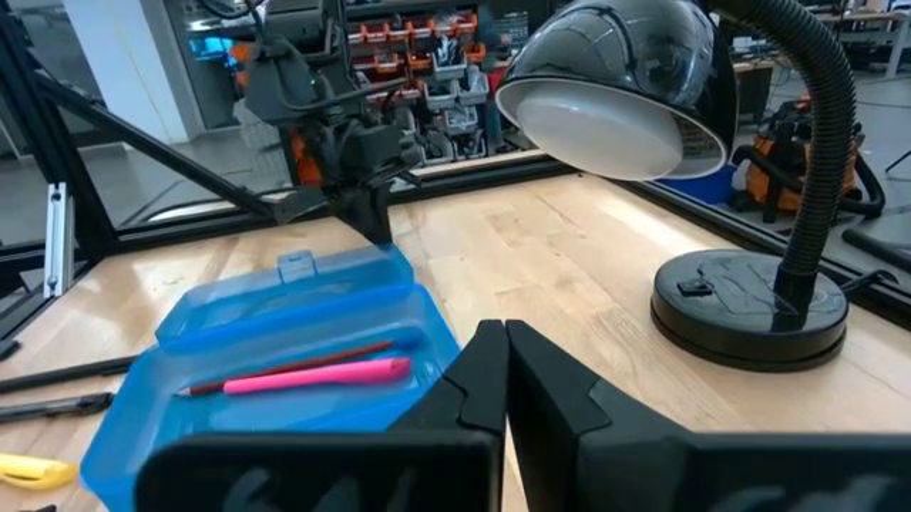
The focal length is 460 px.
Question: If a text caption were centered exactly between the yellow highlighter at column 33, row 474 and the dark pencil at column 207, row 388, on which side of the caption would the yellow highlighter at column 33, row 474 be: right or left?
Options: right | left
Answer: left

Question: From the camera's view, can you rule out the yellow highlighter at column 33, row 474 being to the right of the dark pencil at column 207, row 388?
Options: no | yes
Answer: yes

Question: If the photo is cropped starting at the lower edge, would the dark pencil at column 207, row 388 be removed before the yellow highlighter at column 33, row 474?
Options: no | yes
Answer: no

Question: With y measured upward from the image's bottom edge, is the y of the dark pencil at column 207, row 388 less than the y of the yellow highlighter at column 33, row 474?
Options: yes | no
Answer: no

